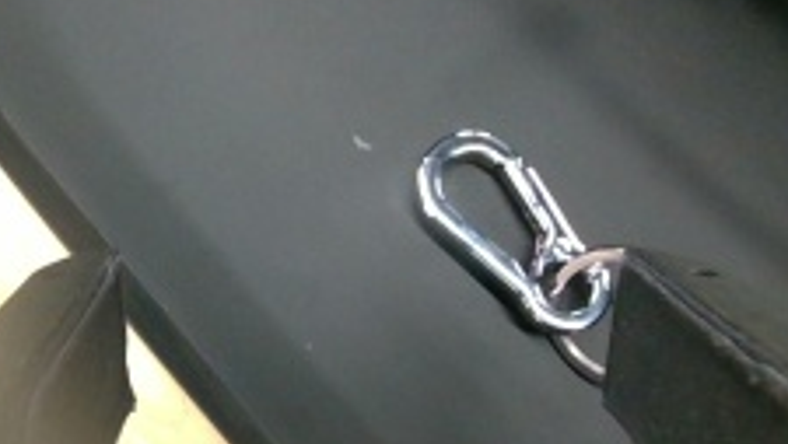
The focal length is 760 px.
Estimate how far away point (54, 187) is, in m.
0.170
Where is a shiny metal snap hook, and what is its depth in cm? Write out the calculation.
Pixel: (467, 148)
Edge pixels: (491, 285), (562, 214)
Apparent span = √((562 - 491)² + (285 - 214)²) = 100 px
Physical span ≈ 2.2 cm
Distance from the camera = focal length · physical span / apparent span = 760 · 2.2 / 100 = 16.7 cm
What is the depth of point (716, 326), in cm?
7.9
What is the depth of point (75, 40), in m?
0.175
